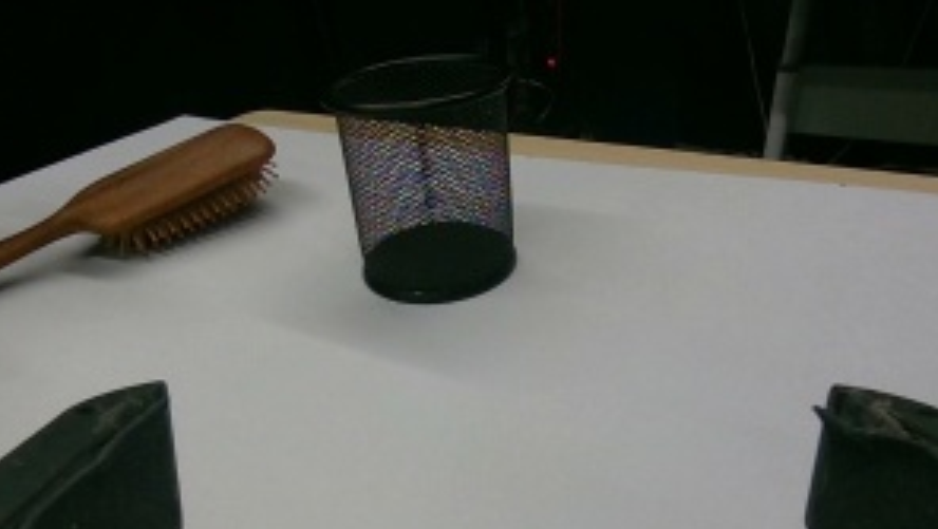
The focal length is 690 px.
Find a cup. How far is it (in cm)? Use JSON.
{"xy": [419, 106], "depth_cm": 28.5}
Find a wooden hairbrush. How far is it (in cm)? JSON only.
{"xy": [147, 204], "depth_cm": 41.0}
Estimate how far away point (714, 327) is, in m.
0.30
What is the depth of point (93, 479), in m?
0.07
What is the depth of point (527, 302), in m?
0.33
